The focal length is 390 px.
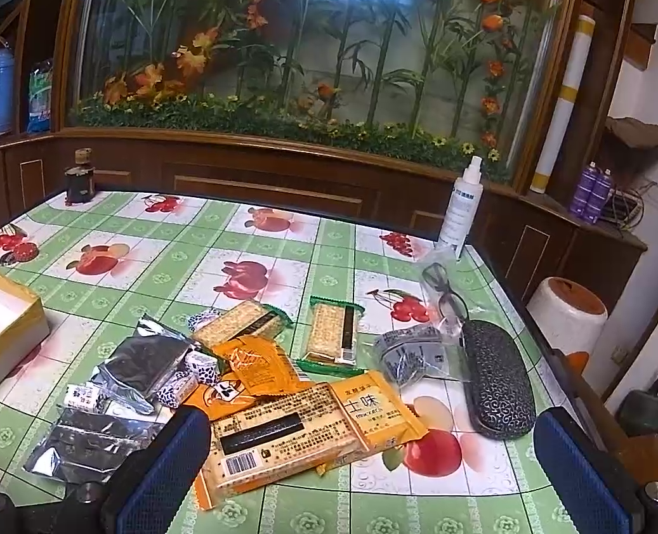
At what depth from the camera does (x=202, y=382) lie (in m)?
0.303

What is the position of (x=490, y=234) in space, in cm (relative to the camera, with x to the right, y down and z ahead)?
(60.4, -13.0, 138.5)

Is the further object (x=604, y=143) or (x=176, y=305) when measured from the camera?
(x=604, y=143)

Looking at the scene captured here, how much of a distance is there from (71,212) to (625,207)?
173.2 cm

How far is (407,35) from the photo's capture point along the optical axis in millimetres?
1158

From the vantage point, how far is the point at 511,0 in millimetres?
1054

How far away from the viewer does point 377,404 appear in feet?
0.989

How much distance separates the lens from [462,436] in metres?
0.305

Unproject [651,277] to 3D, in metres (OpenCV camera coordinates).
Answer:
(1.259, 0.015, 1.154)

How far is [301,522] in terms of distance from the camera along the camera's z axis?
21.9 centimetres

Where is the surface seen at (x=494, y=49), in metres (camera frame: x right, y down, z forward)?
(0.568, -0.798, 1.160)

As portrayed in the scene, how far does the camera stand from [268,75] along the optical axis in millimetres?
1222

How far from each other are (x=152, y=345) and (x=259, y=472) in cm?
14.9

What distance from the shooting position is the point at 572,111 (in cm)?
127.2

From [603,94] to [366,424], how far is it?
1.518 m

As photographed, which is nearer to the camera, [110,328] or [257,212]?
[110,328]

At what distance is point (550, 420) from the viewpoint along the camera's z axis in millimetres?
88

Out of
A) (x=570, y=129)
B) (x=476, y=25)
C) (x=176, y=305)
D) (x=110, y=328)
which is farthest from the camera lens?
(x=570, y=129)

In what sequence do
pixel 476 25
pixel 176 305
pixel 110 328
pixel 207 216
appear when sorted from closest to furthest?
pixel 110 328, pixel 176 305, pixel 207 216, pixel 476 25

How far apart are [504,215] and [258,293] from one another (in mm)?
1166

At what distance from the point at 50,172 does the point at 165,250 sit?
1.231 m

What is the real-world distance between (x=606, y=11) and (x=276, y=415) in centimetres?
176.0

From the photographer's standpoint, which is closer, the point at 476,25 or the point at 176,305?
the point at 176,305
